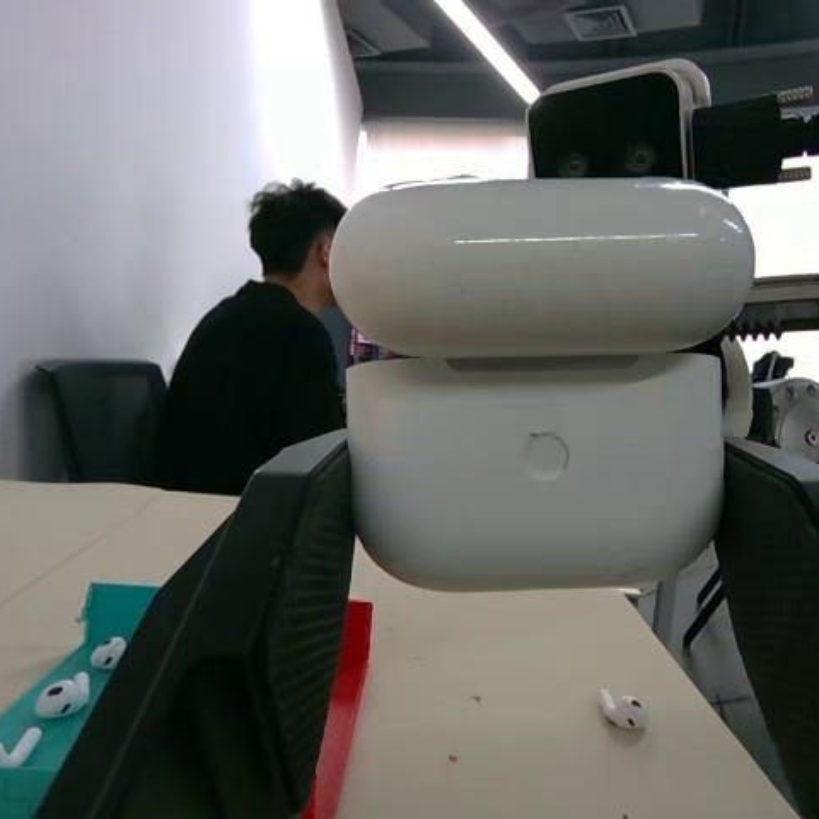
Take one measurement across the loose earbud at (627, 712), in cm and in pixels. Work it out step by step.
True size ~ 2.4 cm
Endpoints: (600, 705), (646, 718)
Size in the image = sqrt((646 - 600)**2 + (718 - 705)**2) = 48 px
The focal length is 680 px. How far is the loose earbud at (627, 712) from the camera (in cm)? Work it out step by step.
Depth = focal length * true size / size in the image = 680 * 2.4 / 48 = 34.0 cm
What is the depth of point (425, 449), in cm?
8.7
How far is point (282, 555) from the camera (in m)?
0.07
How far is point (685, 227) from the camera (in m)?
0.08
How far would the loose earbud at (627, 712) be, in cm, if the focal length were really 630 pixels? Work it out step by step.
Depth = focal length * true size / size in the image = 630 * 2.4 / 48 = 31.5 cm
